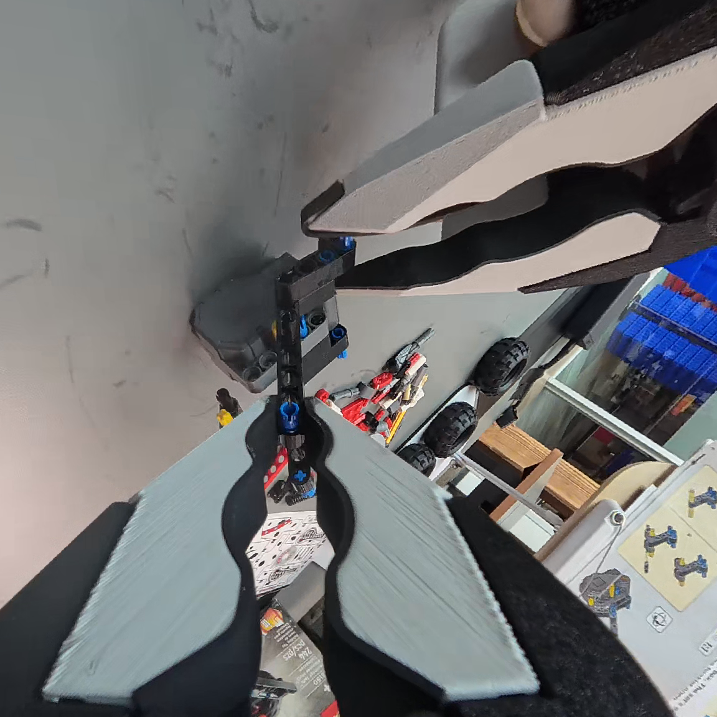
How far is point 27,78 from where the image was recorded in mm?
120

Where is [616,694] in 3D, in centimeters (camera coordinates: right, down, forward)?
(3.2, 4.3, 6.1)

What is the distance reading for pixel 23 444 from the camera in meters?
0.160

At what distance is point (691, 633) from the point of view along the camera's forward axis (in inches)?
15.98

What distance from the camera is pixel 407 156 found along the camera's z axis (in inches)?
5.67

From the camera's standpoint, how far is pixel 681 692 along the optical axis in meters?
0.402

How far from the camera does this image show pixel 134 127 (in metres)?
0.144

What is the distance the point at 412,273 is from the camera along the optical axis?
178 millimetres

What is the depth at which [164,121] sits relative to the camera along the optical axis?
5.89 inches

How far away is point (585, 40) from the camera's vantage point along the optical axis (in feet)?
0.433

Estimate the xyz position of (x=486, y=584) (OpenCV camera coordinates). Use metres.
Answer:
(0.020, 0.036, 0.076)

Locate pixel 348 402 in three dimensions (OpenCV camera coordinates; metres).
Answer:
(-0.009, 0.033, 0.329)
